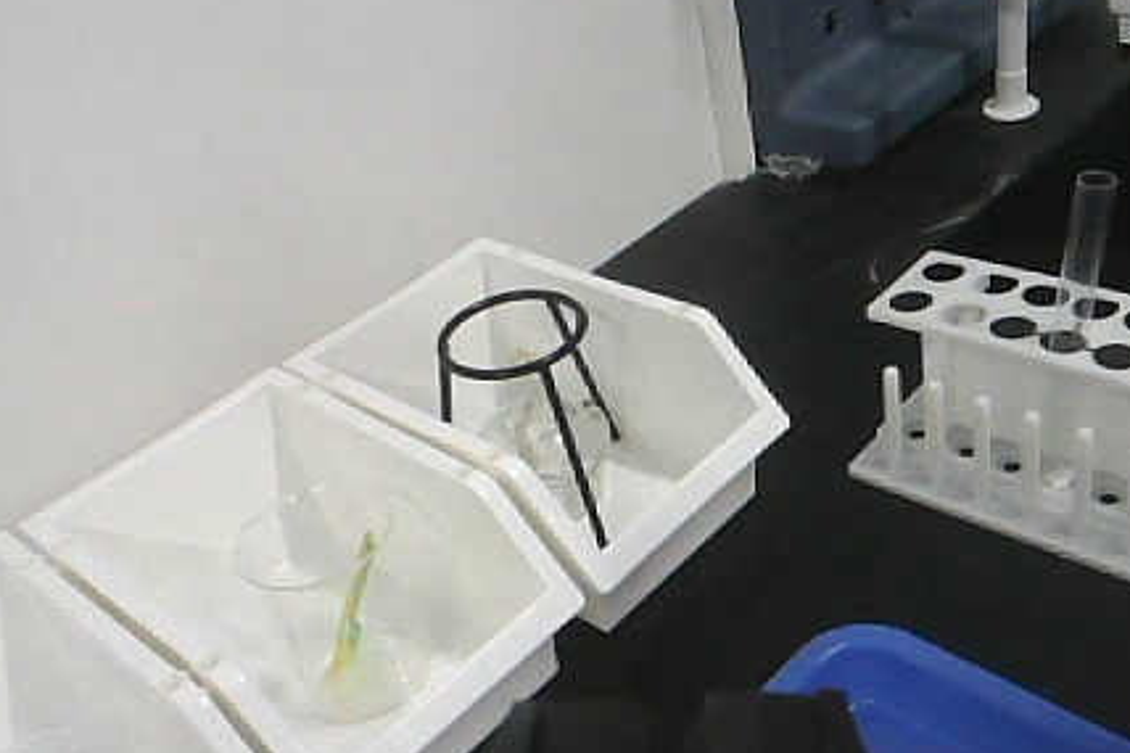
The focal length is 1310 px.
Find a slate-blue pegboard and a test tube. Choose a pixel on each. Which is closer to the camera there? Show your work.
Slate-blue pegboard: at (867, 17), depth ≈ 107.2 cm
Test tube: at (1094, 183), depth ≈ 61.2 cm
Compare the depths: 61.2 < 107.2
Closer to the camera: test tube
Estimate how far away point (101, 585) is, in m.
0.607
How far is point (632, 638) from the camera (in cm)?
67.7
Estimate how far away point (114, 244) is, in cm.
70.1
